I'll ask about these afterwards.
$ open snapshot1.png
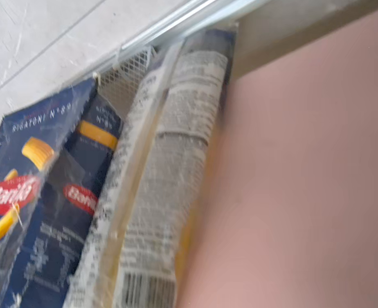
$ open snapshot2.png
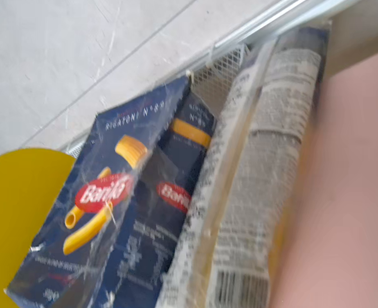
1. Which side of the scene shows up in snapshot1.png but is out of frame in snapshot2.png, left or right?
Right
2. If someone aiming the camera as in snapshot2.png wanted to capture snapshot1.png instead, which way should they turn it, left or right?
Right
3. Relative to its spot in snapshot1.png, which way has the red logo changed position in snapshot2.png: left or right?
Right
